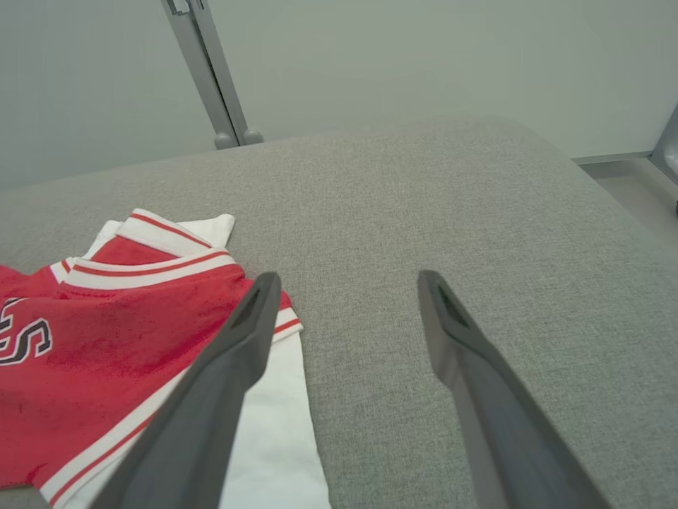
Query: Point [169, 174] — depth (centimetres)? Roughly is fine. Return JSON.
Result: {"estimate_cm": 41}
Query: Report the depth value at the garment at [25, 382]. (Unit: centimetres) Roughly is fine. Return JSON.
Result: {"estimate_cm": 20}
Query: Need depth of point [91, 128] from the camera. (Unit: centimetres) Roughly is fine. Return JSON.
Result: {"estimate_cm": 73}
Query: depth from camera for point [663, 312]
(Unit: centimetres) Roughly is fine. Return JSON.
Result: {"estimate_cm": 22}
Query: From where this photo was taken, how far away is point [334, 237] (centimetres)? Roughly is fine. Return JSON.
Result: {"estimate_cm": 29}
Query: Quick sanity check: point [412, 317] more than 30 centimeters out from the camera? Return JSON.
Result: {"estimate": false}
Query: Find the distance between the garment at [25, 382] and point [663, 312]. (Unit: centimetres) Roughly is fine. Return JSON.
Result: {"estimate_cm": 40}
